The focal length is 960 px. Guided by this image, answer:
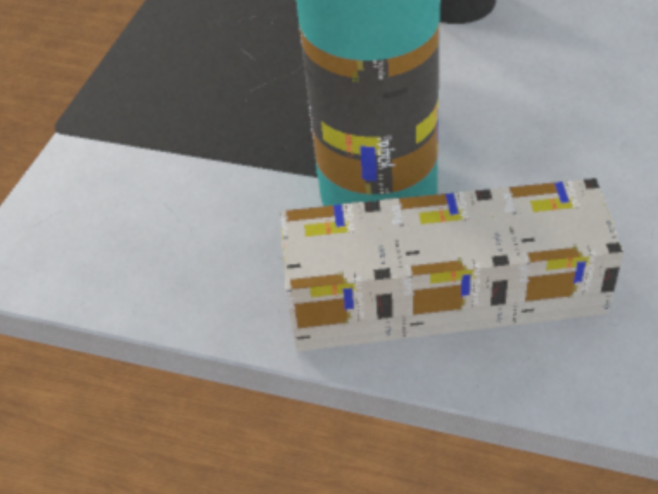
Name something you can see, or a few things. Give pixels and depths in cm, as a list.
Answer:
- box [448,263]: 58.5 cm

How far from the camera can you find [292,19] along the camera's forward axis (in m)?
0.866

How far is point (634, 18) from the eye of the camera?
2.753 ft

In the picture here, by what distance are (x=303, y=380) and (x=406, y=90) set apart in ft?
0.639

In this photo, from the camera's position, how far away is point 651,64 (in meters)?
0.795

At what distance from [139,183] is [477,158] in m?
0.256

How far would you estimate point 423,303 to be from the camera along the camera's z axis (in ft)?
1.979

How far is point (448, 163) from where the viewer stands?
0.735 metres

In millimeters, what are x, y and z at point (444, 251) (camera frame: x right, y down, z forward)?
(72, 3, 592)

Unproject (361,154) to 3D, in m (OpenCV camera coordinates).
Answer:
(0.022, -0.061, 0.636)

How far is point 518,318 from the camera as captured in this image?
2.048ft

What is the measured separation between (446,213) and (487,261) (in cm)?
4.7

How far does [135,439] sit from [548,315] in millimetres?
1190

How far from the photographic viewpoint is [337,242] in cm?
60.3

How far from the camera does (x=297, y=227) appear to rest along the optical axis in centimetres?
61.4
